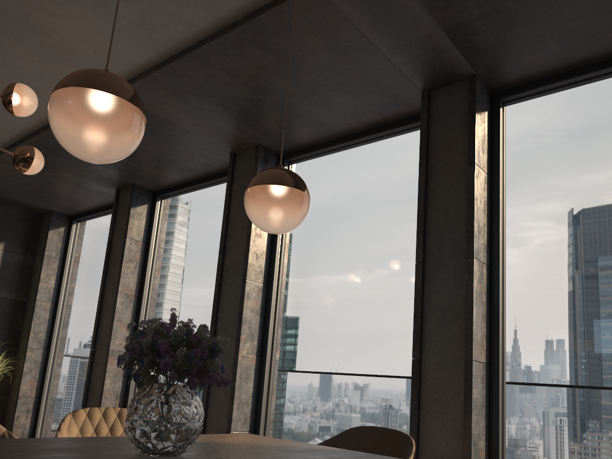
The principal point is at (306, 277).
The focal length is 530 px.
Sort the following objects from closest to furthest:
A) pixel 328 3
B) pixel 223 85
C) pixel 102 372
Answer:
pixel 328 3
pixel 223 85
pixel 102 372

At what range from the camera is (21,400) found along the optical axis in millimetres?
6503

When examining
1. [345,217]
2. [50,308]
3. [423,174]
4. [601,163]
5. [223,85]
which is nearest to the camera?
[601,163]

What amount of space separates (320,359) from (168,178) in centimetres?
272

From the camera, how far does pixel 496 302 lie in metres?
3.22

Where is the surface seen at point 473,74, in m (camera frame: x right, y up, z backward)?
(1.07, 1.29, -3.36)

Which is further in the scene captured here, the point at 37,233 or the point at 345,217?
the point at 37,233

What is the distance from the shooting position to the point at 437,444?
3041 millimetres

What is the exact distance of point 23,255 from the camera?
22.9 feet

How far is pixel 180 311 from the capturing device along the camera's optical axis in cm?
527

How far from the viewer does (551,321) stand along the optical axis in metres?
3.04

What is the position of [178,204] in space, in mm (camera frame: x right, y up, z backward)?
(-1365, 793, -5671)

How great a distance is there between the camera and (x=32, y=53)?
359 cm

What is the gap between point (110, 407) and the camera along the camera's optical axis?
2.25m

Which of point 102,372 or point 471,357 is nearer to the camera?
point 471,357

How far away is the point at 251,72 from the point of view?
3.52 m

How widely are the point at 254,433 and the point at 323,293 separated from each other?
1.26 meters

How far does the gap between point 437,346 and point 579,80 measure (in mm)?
1838

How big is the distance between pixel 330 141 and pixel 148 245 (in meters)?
2.52

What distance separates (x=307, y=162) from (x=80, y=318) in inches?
147

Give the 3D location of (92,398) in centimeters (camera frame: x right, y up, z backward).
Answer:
(-221, -125, -546)

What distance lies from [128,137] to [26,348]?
245 inches

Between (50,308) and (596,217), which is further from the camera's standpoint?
(50,308)
